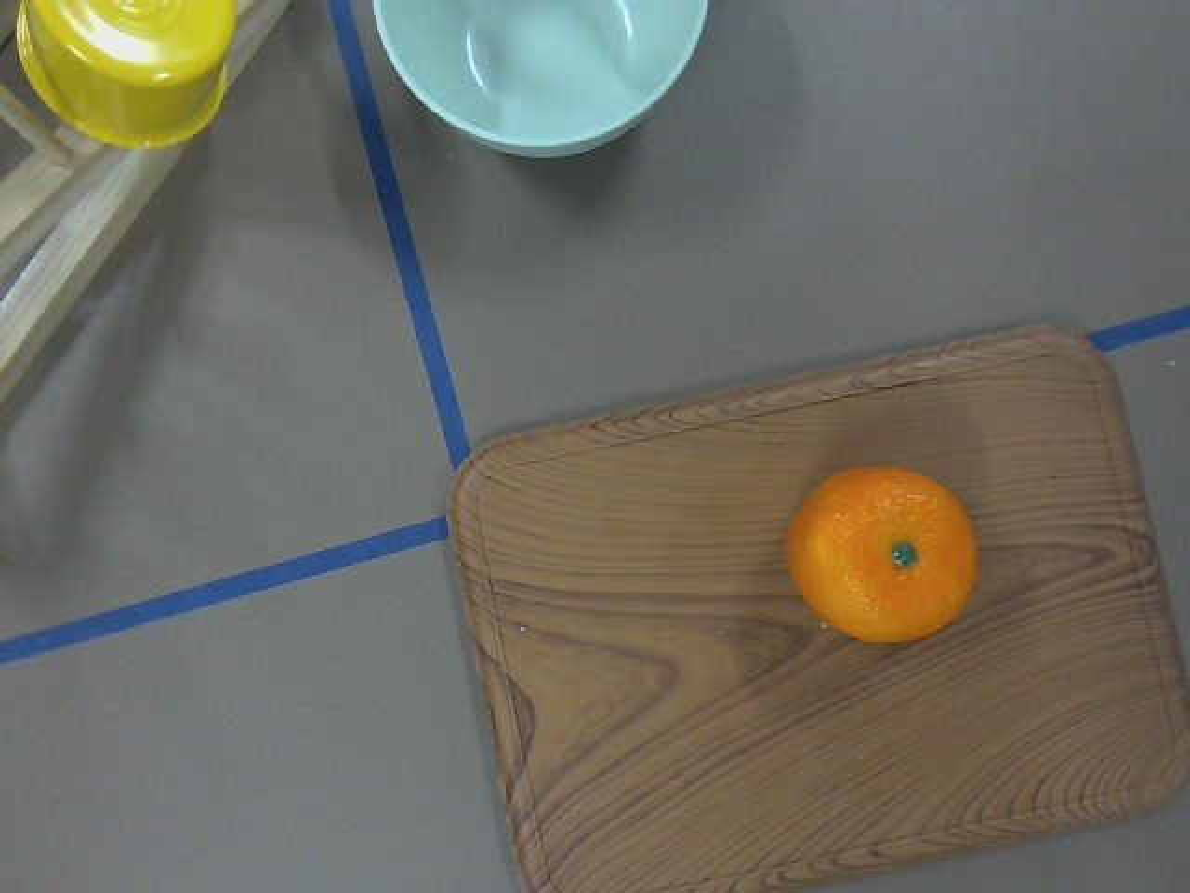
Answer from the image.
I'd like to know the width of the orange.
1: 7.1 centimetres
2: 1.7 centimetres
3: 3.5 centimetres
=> 1
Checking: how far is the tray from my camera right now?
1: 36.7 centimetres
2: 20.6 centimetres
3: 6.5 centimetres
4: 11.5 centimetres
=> 1
